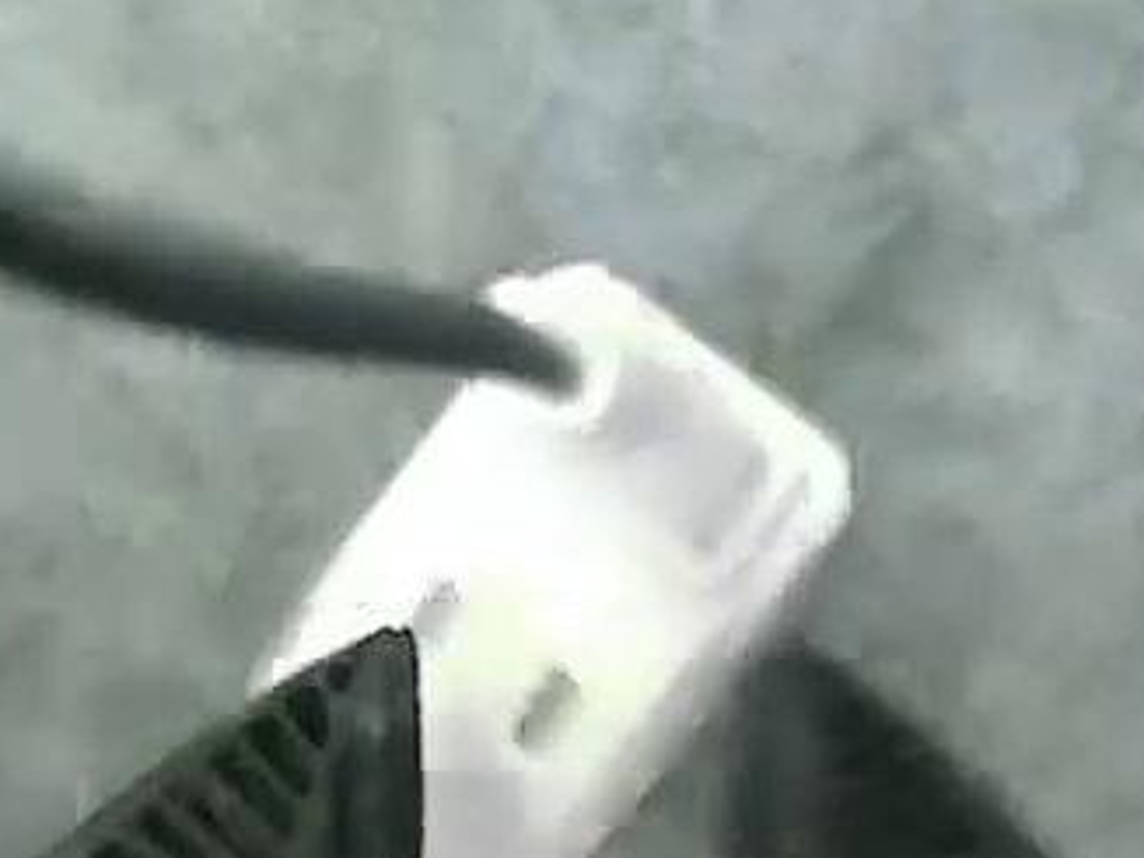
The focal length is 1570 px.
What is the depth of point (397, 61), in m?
0.15
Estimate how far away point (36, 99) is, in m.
0.15
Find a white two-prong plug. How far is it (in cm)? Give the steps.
Location: (589, 555)
Endpoints: (361, 527), (690, 733)
Apparent span = √((690 - 361)² + (733 - 527)²) = 388 px
Real span ≈ 3.5 cm
Distance from the camera = focal length × real span / apparent span = 1570 × 3.5 / 388 = 14.2 cm
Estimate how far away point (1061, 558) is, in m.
0.15
